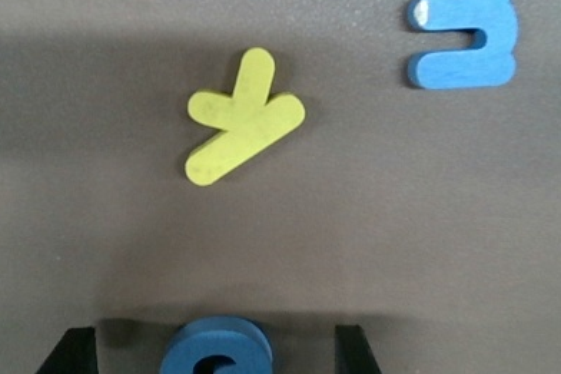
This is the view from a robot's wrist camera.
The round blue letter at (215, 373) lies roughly 14 millimeters from the fingertips.
